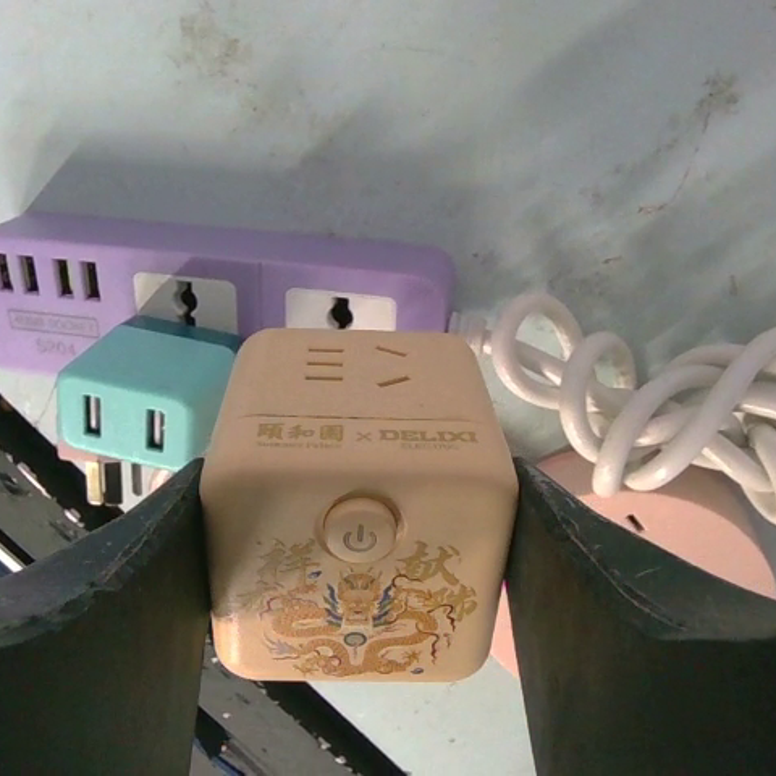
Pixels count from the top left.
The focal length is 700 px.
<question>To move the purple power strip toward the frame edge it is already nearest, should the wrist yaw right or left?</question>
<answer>Right</answer>
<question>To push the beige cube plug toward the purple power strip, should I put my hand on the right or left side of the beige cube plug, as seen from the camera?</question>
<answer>Right</answer>
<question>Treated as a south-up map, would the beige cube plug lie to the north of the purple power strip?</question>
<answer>Yes</answer>
